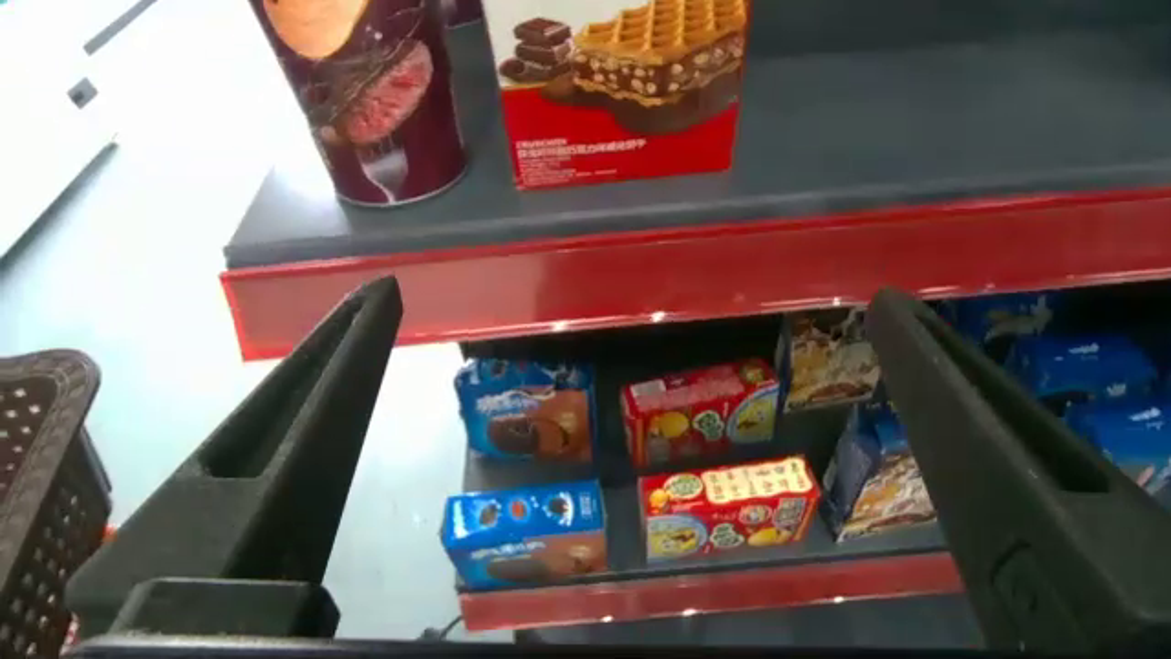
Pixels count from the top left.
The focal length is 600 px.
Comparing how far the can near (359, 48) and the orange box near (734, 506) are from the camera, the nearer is the can.
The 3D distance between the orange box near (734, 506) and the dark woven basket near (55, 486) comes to 43.9 centimeters.
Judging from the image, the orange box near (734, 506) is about 14.8 centimeters long.
